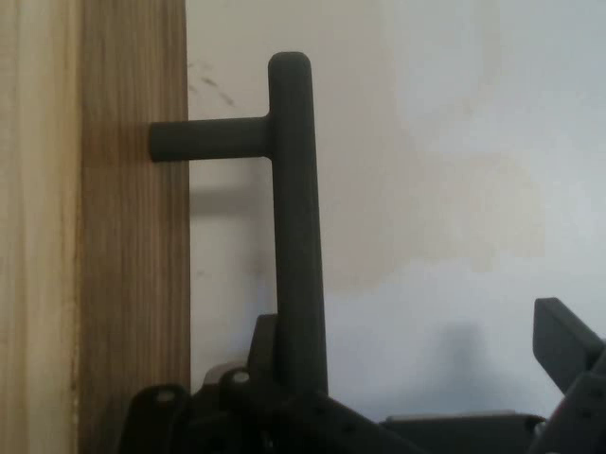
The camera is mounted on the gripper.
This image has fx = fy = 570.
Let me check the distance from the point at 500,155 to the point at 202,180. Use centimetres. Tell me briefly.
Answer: Around 13.5 cm, point to point.
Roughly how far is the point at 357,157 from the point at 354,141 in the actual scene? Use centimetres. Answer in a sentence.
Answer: It comes to 0.8 cm.
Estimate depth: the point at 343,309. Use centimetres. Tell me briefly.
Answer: Somewhere near 24.9 cm.
